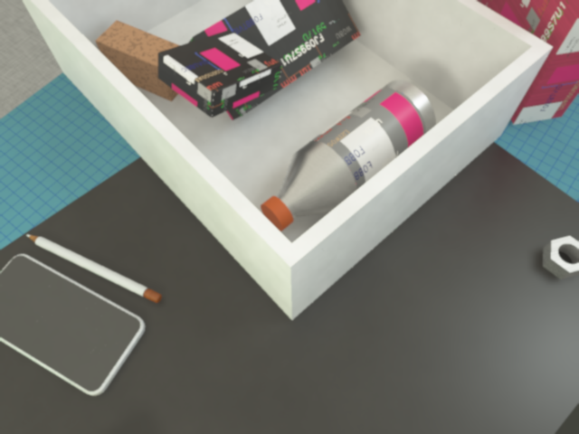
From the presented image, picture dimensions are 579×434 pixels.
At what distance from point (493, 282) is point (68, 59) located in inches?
18.26

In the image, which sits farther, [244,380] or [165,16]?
[165,16]

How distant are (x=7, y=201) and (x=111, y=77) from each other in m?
0.188

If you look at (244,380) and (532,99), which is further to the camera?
(532,99)

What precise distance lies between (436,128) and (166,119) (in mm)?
210

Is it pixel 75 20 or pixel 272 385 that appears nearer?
pixel 272 385

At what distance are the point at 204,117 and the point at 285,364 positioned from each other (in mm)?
278

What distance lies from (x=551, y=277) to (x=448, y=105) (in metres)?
0.210

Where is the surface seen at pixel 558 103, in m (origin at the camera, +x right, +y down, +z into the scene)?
(0.280, -0.118, 0.506)

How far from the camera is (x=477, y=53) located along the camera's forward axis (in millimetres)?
463

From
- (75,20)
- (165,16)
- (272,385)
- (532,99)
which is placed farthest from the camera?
(165,16)

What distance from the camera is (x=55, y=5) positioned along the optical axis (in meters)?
0.499

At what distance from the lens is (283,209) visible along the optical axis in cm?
42.1

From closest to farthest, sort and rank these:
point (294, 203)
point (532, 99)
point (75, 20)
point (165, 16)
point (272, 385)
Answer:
point (272, 385), point (294, 203), point (532, 99), point (75, 20), point (165, 16)

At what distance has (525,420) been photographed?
38.4 cm

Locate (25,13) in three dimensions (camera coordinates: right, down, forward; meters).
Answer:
(-0.990, -0.766, 1.826)

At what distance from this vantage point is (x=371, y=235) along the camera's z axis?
41.8 cm

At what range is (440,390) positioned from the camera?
15.60 inches

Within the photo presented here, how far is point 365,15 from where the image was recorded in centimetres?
54.8

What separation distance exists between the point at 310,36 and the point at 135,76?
7.78 inches

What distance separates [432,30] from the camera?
0.487m

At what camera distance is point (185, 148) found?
0.367 meters

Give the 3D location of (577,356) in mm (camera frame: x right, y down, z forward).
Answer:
(241, 117, 408)
